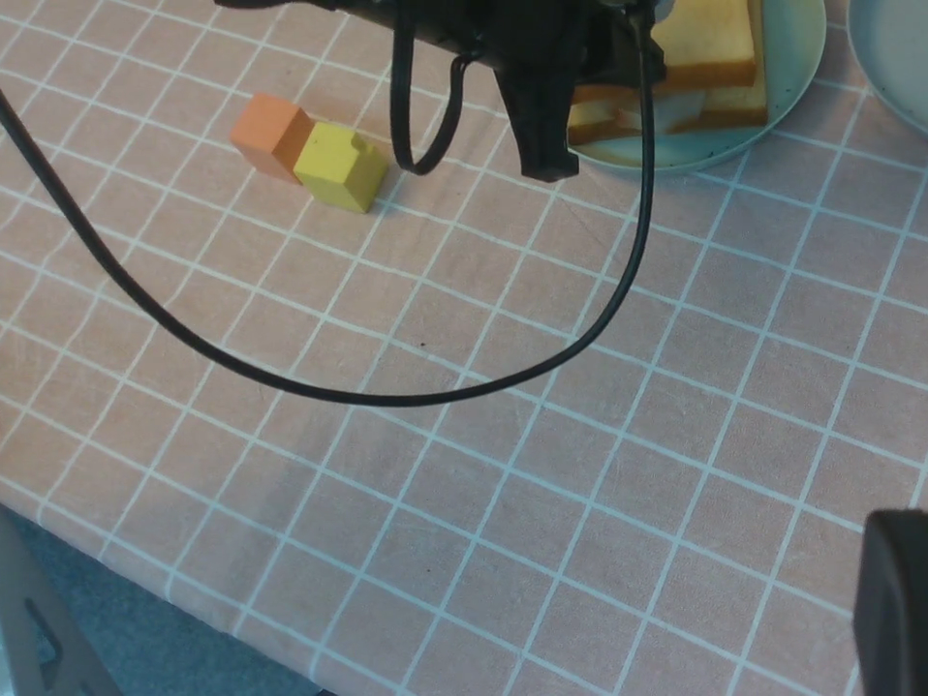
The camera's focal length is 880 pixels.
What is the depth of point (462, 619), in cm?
43.9
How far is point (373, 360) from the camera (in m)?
0.499
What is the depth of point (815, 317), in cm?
46.4
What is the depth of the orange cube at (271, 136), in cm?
53.3
